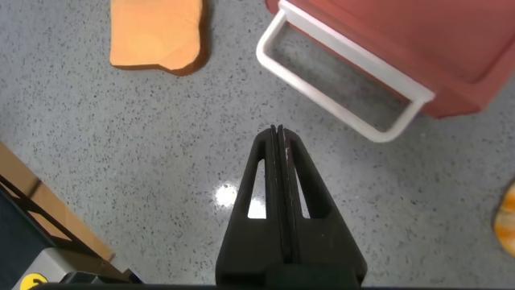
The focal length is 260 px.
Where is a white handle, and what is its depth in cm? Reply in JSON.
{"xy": [371, 64], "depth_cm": 21.5}
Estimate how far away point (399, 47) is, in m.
0.186
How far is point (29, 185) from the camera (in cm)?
39.1
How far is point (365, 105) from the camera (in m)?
0.264
